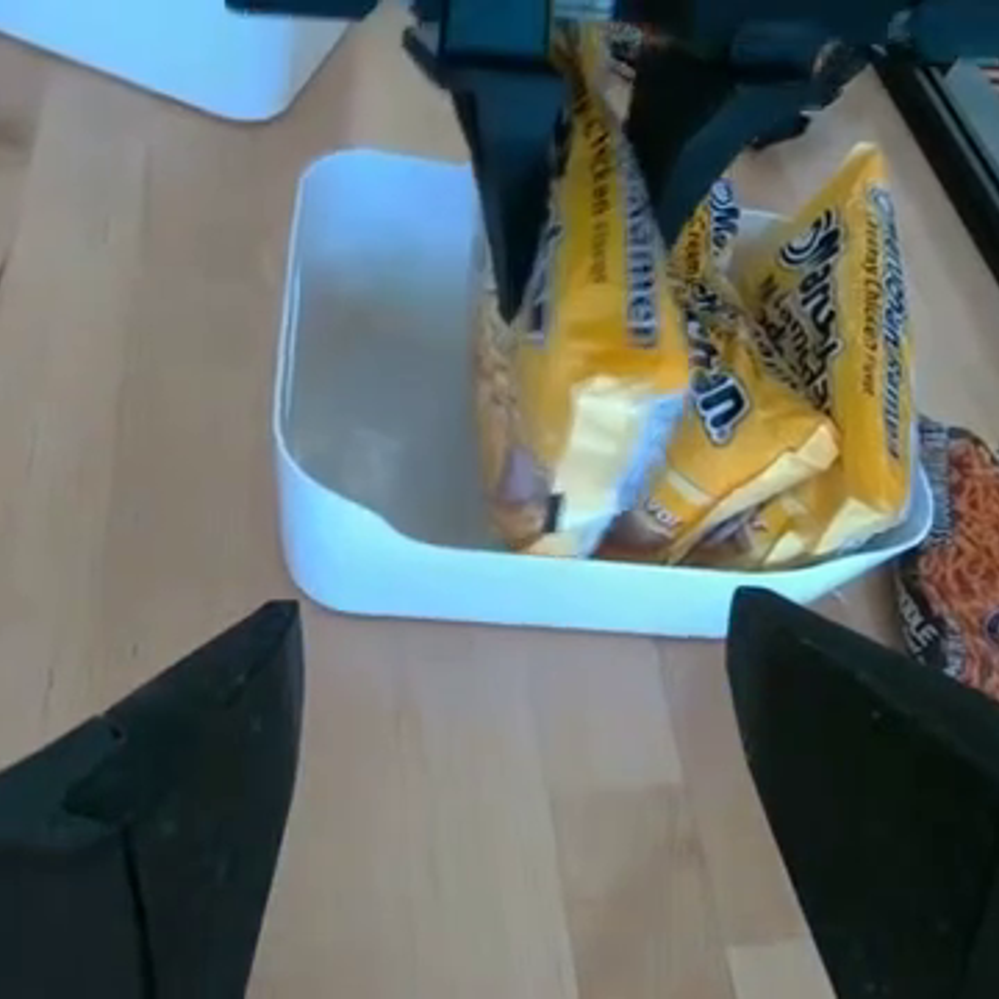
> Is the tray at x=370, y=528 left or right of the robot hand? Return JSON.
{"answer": "left"}
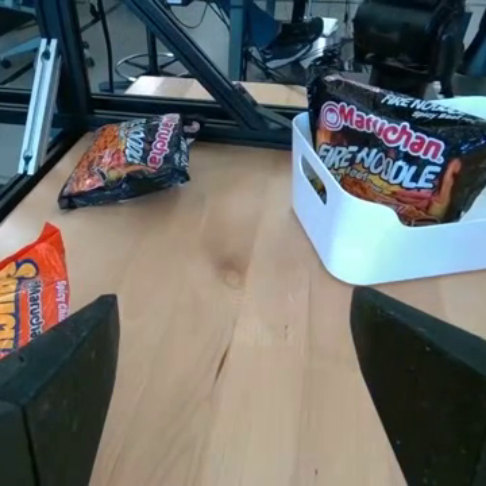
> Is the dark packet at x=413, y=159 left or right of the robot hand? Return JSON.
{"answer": "right"}
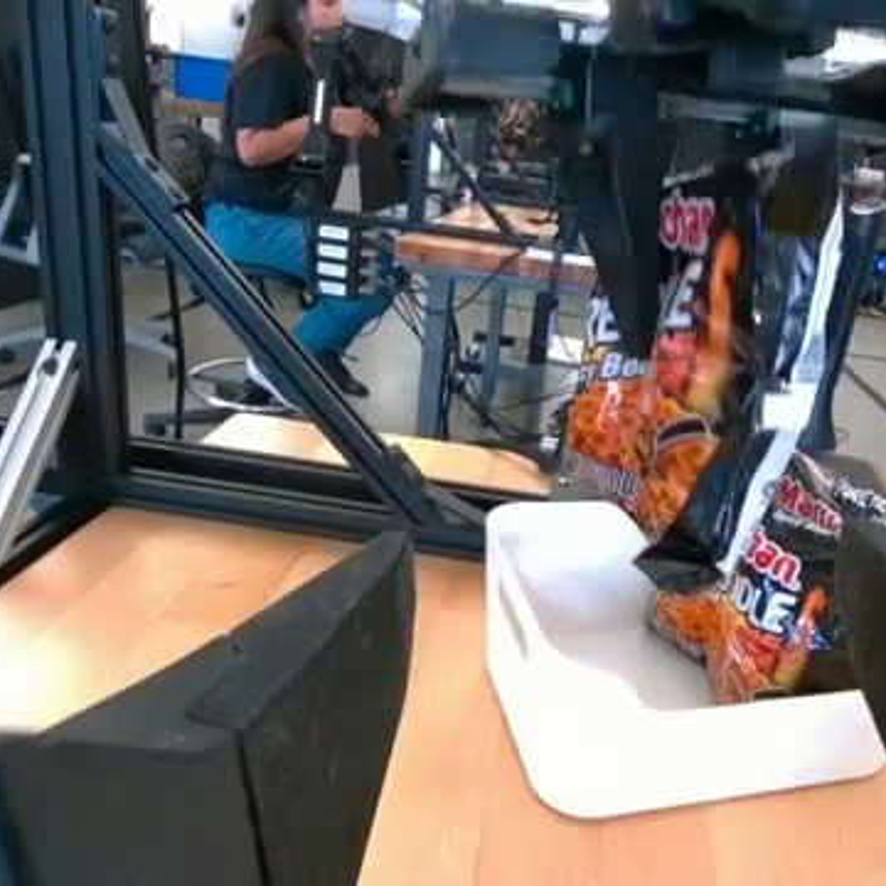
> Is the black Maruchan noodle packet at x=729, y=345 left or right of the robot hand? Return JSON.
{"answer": "right"}
